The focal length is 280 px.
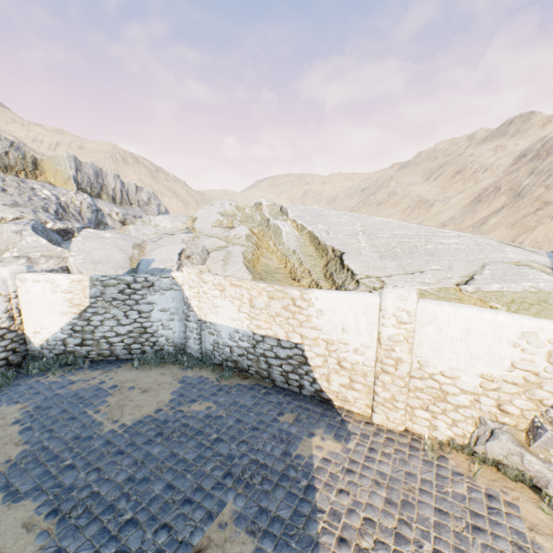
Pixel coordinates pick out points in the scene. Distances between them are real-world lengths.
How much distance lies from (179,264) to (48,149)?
8143 centimetres

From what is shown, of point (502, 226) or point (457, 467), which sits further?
point (502, 226)

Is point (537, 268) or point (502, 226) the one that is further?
point (502, 226)

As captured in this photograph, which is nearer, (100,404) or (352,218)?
(100,404)

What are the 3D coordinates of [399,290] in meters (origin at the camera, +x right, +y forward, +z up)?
(2.66, 5.98, -0.31)

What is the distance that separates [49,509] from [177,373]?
169 inches

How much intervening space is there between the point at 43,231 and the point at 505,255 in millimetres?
21614

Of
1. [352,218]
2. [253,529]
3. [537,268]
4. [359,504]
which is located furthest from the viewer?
[352,218]

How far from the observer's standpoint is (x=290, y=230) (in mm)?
13883

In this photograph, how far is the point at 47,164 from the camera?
2562 cm

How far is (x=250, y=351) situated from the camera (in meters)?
8.47

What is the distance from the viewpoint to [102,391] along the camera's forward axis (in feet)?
25.5

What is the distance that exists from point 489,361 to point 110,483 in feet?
24.6

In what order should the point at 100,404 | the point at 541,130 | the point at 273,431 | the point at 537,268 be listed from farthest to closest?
the point at 541,130, the point at 537,268, the point at 100,404, the point at 273,431

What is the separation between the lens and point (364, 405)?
6.84 m

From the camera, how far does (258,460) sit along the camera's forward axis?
555 centimetres

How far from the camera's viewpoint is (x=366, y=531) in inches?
168

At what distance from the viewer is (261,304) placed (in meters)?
7.99

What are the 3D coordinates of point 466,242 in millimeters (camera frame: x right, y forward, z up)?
(6683, 9742, 1203)

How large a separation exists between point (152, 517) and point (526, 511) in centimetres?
614

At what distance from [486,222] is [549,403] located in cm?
4363

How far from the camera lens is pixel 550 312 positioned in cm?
723

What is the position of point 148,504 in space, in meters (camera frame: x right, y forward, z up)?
(-2.17, 4.67, -3.85)
